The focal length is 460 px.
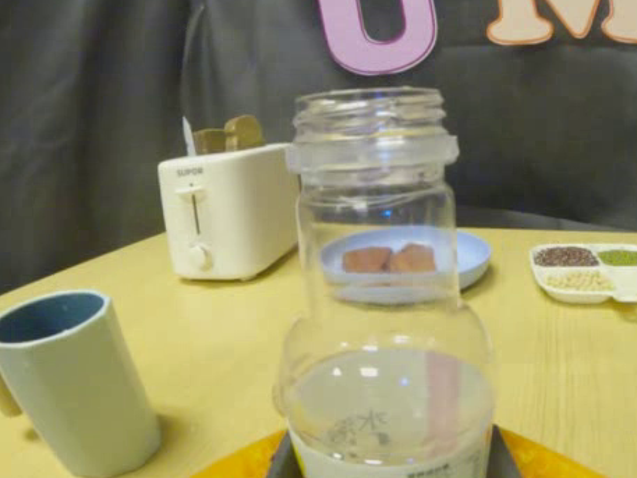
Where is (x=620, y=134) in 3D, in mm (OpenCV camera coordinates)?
(491, -210, 620)

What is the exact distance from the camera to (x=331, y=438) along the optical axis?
0.102 meters

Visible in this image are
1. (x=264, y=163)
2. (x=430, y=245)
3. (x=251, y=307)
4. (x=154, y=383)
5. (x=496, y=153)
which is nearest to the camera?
(x=430, y=245)

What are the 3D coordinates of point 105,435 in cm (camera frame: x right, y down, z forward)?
(-12.7, 12.3, 21.7)

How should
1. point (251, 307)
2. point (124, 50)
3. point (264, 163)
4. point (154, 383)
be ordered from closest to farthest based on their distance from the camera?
1. point (154, 383)
2. point (251, 307)
3. point (264, 163)
4. point (124, 50)

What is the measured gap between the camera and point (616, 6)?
55.2cm

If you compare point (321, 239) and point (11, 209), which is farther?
point (11, 209)

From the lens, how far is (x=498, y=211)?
78.8cm

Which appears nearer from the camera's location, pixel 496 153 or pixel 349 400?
pixel 349 400

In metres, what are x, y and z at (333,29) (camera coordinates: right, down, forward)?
(0.014, -0.506, 0.874)

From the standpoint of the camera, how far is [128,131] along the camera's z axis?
97.9cm

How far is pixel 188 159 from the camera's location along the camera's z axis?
1.740ft

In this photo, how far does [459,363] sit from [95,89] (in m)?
1.046

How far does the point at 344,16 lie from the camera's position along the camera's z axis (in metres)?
0.851

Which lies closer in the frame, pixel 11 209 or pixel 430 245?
pixel 430 245

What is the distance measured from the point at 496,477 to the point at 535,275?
1.163 ft

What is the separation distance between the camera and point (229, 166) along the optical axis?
511 mm

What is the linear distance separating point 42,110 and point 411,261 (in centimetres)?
97.8

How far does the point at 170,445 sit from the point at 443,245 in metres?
0.245

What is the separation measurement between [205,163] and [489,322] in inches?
14.19

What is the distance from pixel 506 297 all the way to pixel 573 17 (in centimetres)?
59.5

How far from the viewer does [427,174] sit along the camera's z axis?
0.309ft

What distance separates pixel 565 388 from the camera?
9.82 inches
